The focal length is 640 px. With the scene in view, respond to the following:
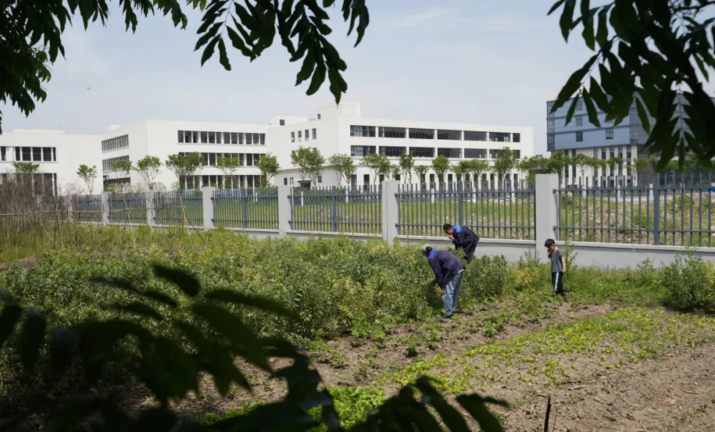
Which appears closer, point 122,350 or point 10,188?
point 122,350

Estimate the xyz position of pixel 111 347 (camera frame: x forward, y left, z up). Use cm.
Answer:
(110, 42, -22)

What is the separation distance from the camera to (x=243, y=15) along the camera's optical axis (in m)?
2.64

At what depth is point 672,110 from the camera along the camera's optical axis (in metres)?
1.96

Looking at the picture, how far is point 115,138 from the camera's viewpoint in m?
70.3

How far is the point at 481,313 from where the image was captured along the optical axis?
368 inches

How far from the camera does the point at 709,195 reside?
11227 millimetres

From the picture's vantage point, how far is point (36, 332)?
1.16 meters

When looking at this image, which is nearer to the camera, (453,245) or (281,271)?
(281,271)

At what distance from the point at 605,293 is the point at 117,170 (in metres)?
63.9

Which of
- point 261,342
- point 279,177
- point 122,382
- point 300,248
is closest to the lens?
point 261,342

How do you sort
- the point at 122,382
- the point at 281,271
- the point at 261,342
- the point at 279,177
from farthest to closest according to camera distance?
the point at 279,177, the point at 281,271, the point at 122,382, the point at 261,342

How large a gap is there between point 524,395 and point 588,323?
10.6 ft

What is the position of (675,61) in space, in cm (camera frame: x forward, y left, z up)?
(182, -91, 44)

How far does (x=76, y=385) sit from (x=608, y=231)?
10.5 meters

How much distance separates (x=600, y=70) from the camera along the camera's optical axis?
1934 millimetres

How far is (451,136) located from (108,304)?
73593 mm

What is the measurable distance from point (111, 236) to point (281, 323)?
13131 millimetres

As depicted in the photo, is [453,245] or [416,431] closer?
[416,431]

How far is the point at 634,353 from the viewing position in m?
6.83

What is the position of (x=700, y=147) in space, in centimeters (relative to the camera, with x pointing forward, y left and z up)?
(215, -115, 23)

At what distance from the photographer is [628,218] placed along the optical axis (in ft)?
49.9

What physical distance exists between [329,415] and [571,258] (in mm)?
11244
